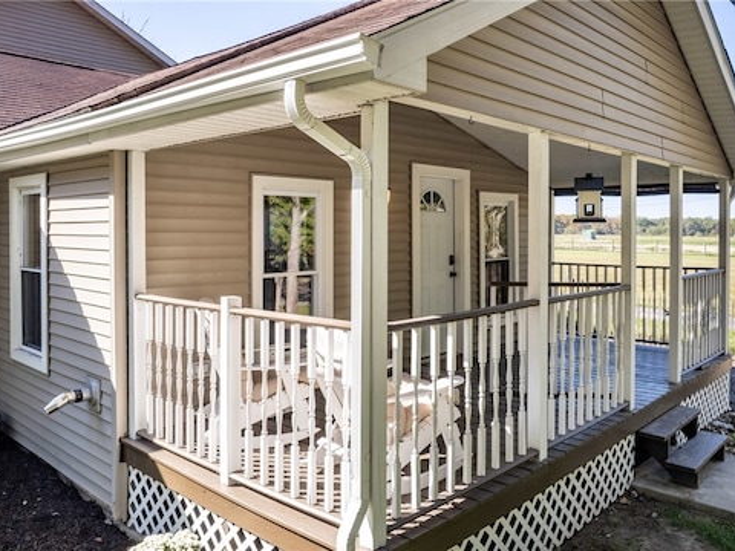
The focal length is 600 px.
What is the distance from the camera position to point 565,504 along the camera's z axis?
14.0 ft

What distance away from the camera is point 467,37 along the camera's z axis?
323cm

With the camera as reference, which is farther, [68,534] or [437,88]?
[68,534]

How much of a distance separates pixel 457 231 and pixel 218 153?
10.5 ft

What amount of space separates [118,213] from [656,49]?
5.04 meters

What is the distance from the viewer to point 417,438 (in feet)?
10.8

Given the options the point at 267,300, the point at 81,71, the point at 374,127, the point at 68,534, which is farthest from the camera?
the point at 81,71

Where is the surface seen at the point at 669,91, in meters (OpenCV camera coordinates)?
(3.02, -1.84, 5.92)

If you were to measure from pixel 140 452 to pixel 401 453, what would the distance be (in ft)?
6.20

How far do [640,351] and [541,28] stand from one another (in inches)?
216

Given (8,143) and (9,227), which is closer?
(8,143)

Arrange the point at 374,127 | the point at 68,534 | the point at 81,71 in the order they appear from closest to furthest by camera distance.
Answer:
the point at 374,127 < the point at 68,534 < the point at 81,71

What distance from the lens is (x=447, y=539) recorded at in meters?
3.16

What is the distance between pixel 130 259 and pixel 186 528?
6.24 ft

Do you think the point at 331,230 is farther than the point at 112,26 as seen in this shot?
No

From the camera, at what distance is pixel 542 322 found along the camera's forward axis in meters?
4.03

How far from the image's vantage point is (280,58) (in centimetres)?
262

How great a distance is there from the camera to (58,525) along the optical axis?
14.8 feet

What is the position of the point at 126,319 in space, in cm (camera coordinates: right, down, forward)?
(-178, 32, 448)

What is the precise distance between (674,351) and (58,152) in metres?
5.89

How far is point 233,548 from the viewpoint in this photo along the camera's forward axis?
3588 millimetres

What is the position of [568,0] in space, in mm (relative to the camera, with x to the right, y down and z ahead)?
(1432, -1954, 4234)

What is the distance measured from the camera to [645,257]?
2976 cm
